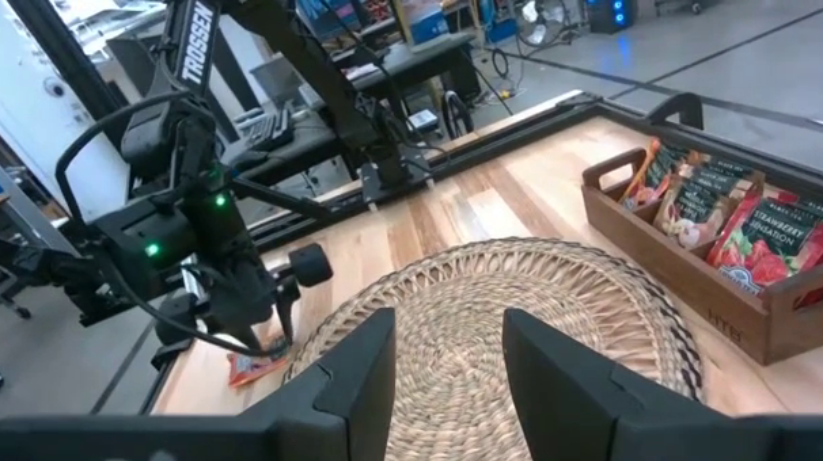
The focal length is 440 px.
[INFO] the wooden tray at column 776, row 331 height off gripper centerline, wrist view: 95 millimetres down.
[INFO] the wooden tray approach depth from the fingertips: 150 millimetres.
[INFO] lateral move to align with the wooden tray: 227 millimetres right.
